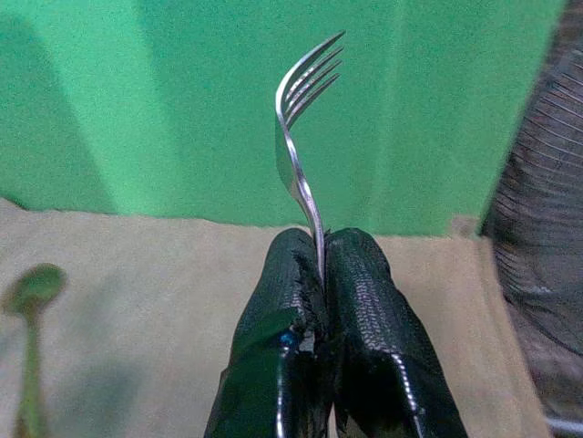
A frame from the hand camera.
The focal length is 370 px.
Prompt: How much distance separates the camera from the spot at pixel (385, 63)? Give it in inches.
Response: 8.9

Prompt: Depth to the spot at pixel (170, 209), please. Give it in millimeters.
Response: 329

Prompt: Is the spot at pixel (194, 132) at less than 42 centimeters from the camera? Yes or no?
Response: yes

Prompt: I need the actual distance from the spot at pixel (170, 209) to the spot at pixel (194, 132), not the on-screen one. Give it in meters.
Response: 0.084

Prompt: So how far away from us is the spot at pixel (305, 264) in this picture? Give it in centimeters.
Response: 7.5

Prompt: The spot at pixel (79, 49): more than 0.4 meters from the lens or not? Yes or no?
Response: no

